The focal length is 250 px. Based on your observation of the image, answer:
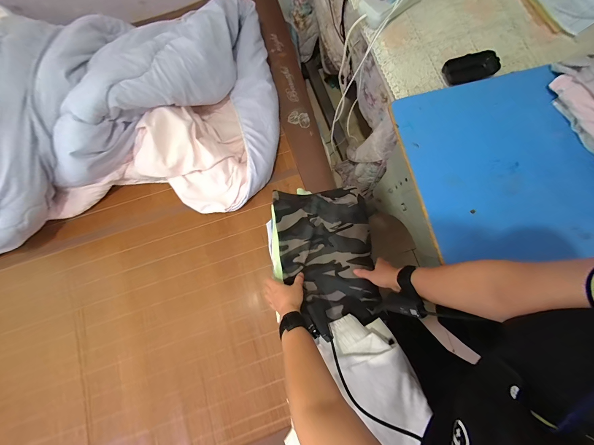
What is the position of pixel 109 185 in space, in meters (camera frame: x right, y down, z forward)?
(-0.594, -0.117, 0.792)

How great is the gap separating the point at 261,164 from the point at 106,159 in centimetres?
41.4

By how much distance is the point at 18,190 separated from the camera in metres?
0.63

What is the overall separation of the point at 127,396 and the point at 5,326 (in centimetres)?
45.6

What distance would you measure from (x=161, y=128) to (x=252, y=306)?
573mm

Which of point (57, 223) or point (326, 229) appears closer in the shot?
point (326, 229)

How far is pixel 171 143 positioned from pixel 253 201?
28.8cm

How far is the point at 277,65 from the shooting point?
92.2 centimetres

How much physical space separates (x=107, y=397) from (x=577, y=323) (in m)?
1.03

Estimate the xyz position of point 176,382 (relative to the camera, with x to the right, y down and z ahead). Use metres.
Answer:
(-0.352, 0.471, 0.733)

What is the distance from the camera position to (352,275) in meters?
0.61

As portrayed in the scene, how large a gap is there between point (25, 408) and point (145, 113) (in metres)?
0.93

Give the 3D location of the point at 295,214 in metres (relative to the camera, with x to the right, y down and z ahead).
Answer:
(-0.005, -0.020, 0.620)

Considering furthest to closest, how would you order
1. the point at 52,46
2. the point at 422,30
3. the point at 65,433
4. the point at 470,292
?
the point at 65,433
the point at 52,46
the point at 422,30
the point at 470,292

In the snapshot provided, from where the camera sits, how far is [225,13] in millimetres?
722

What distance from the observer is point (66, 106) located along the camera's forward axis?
23.56 inches

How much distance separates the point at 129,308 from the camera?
76.8 centimetres

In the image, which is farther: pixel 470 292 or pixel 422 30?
pixel 422 30

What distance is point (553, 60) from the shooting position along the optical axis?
54.0 cm

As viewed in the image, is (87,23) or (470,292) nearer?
(470,292)

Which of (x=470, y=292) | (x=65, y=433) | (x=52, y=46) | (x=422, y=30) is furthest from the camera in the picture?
(x=65, y=433)

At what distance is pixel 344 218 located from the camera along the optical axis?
0.65 metres

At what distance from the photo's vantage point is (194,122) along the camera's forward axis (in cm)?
72.5
